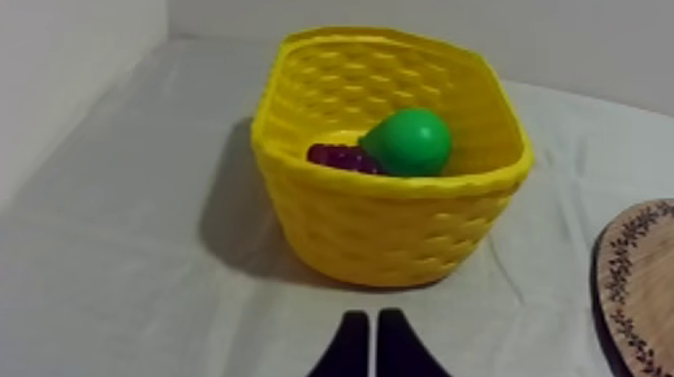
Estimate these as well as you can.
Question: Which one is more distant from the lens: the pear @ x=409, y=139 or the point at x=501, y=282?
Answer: pear @ x=409, y=139

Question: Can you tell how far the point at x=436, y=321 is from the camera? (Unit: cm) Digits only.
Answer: 34.4

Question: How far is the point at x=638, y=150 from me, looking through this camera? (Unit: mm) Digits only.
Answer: 525

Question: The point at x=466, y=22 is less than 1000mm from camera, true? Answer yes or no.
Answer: Yes

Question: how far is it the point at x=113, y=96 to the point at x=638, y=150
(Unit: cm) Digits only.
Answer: 64.4

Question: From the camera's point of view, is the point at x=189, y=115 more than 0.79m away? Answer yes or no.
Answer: No

